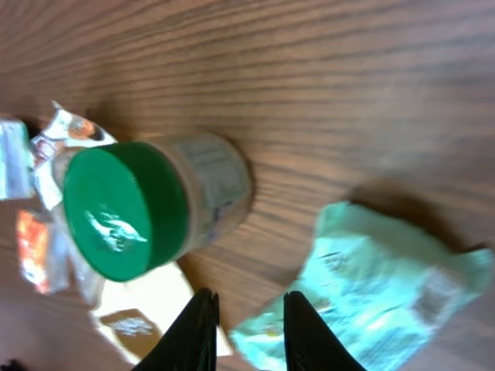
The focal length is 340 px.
Teleop here, how wide is the green-lidded jar so I can set the jaws? Use a full sentence. Answer: For the green-lidded jar, the width is 59 mm.
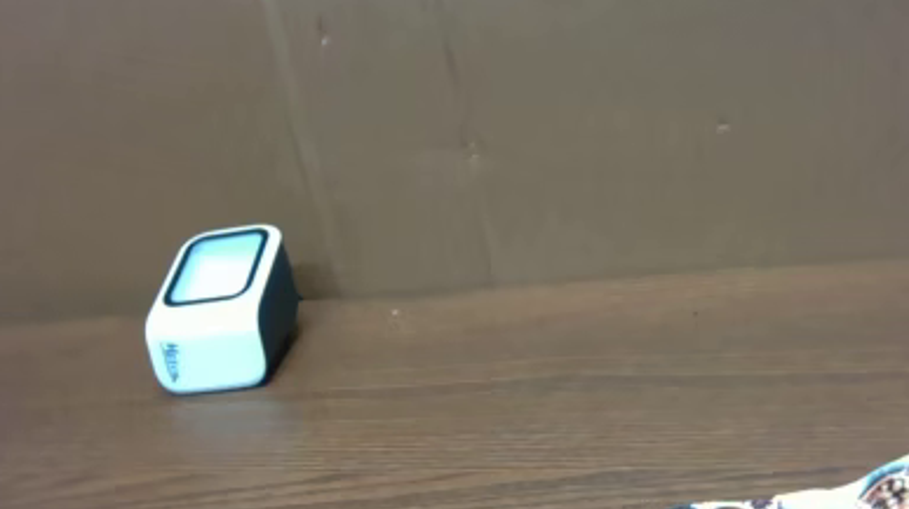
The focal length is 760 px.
Teleop here, how wide is the white barcode scanner so I can set the jaws? Use a full sentence. Answer: For the white barcode scanner, the width is 111 mm.
